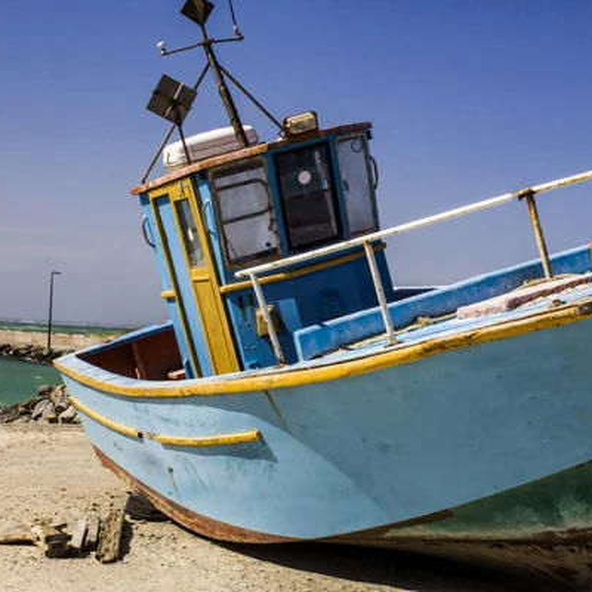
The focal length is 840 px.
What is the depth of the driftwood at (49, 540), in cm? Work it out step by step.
Edges: (32, 539), (69, 539)
True size ≈ 28.4 cm
Size in the image = 69 - 32 = 37 px
Depth = focal length × true size / size in the image = 840 × 28.4 / 37 = 644.8 cm
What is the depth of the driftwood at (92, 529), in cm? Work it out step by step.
Edges: (95, 512), (90, 550)
True size ≈ 31.3 cm
Size in the image = √((95 - 90)² + (550 - 512)²) = 38 px
Depth = focal length × true size / size in the image = 840 × 31.3 / 38 = 691.9 cm
